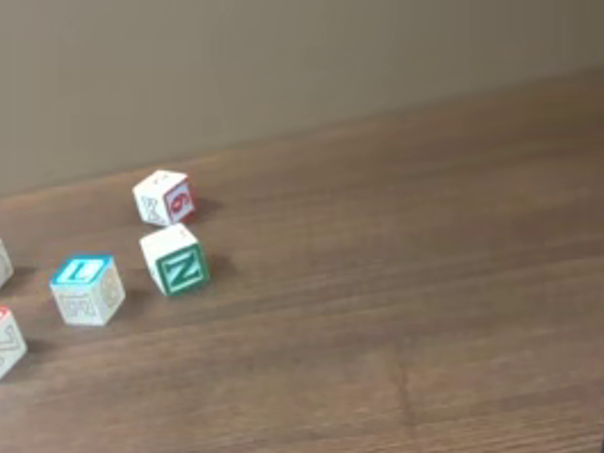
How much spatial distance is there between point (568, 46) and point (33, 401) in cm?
50.4

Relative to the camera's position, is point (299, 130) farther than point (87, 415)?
Yes

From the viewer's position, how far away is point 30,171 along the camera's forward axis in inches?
25.02

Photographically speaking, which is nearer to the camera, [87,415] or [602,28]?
[87,415]

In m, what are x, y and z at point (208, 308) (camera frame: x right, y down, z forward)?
(-0.056, 0.048, 0.439)

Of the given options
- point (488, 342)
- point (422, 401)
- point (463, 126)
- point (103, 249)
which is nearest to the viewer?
point (422, 401)

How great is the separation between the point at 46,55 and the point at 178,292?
258 mm

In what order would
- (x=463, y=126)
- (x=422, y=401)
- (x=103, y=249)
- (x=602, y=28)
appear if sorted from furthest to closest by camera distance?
(x=602, y=28) → (x=463, y=126) → (x=103, y=249) → (x=422, y=401)

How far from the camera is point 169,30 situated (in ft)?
1.925

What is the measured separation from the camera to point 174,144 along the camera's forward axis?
2.093 feet

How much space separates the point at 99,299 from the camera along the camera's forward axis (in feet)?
1.436

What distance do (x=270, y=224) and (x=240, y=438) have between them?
18.8cm

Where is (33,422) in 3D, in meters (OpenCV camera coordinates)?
(-0.139, 0.101, 0.381)

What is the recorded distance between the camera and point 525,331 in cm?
38.1

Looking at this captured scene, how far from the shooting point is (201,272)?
0.463 meters

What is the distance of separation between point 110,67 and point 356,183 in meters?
0.229

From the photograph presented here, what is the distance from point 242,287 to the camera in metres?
0.452

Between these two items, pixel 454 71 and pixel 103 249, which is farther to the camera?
pixel 454 71

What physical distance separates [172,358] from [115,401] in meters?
0.038

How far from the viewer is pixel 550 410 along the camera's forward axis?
33.5 centimetres

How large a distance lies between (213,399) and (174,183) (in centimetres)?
19.3

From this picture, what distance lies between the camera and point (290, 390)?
1.217 feet

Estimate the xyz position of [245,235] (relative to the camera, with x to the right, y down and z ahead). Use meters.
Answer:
(-0.040, 0.005, 0.504)
